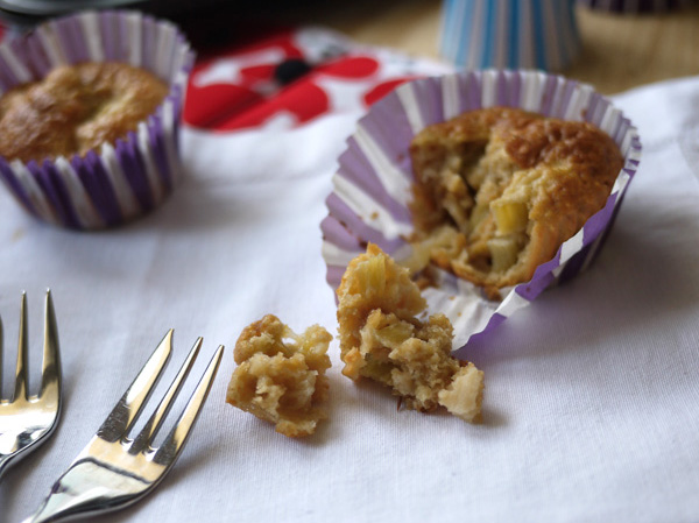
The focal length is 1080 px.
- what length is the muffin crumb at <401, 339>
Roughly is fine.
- Roughly 4 cm
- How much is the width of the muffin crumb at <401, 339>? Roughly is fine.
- Roughly 2 cm
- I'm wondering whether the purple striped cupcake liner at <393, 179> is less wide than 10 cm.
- Yes
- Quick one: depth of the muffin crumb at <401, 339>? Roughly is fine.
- Roughly 21 cm
